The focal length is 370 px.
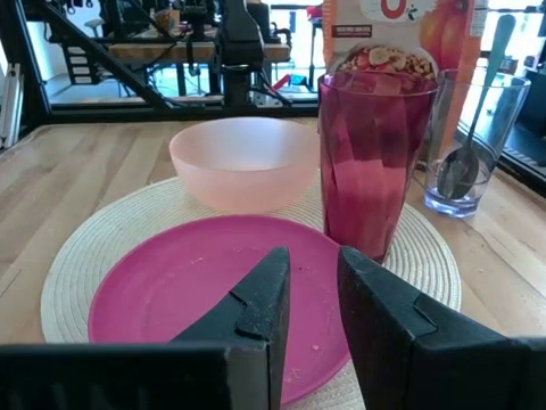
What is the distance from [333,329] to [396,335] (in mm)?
210

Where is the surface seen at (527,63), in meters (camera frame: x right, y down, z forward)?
(2.679, -1.493, 3.757)

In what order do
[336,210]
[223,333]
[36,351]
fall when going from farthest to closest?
[336,210]
[223,333]
[36,351]

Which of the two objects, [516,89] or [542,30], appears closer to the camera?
[516,89]

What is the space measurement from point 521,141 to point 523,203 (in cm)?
333.2

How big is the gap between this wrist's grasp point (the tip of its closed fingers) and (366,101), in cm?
18.0

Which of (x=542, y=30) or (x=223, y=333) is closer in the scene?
(x=223, y=333)

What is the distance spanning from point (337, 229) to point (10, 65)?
0.68 m

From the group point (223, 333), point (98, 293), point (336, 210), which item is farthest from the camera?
point (336, 210)

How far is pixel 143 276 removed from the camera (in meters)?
0.31

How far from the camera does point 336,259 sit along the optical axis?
0.31 m

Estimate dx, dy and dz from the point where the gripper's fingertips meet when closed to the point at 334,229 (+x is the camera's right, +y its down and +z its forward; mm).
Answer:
(41, 3, 223)

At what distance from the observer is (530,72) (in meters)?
3.45

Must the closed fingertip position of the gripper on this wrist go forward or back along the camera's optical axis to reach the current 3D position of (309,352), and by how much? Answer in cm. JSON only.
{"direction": "forward", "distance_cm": 14.1}

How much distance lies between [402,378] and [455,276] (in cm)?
29.4

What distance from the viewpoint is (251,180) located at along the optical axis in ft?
1.20

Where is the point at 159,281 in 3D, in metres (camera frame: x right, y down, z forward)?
(-0.094, 0.064, 0.313)

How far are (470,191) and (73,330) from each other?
0.39m

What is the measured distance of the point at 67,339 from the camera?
10.54 inches

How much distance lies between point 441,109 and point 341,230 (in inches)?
6.69

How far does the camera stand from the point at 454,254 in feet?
1.15

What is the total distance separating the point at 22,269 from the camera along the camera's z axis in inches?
13.41

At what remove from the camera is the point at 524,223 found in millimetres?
395

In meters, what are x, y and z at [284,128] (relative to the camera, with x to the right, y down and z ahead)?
(0.016, -0.102, 0.495)

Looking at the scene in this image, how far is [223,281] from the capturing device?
1.034 ft

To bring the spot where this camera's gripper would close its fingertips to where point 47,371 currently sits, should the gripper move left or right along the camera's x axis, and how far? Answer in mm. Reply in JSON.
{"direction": "left", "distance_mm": 36}

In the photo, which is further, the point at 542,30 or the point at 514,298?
the point at 542,30
